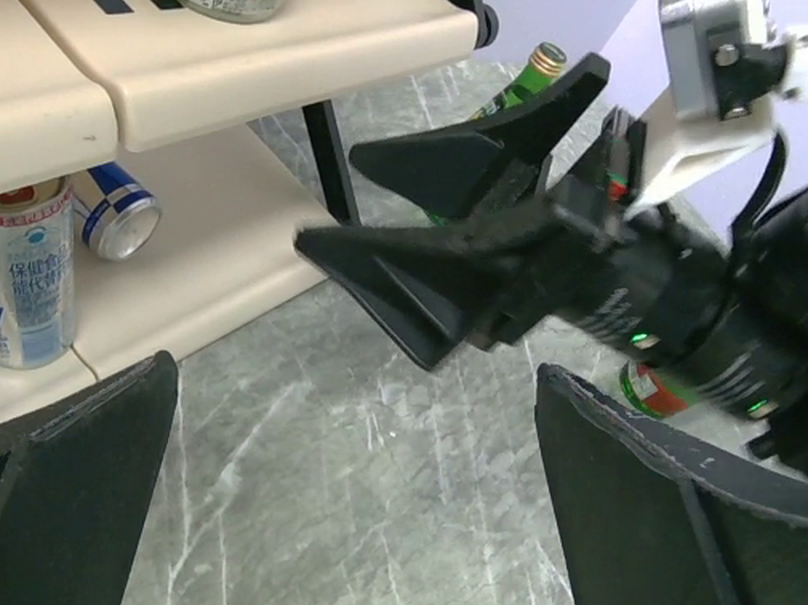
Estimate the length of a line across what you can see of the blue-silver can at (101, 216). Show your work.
Physical size ~ 4.8 cm
Opposite edges: (82, 236), (136, 182)
Apparent size = sqrt((136 - 82)**2 + (236 - 182)**2) = 76 px
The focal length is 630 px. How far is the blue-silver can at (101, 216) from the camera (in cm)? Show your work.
Distance from the camera = focal length * physical size / apparent size = 630 * 4.8 / 76 = 39.8 cm
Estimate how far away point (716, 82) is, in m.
0.18
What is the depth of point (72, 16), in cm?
23.3
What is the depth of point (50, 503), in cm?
9.4
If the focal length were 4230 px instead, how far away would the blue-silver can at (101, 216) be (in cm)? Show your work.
Distance from the camera = focal length * physical size / apparent size = 4230 * 4.8 / 76 = 267.2 cm
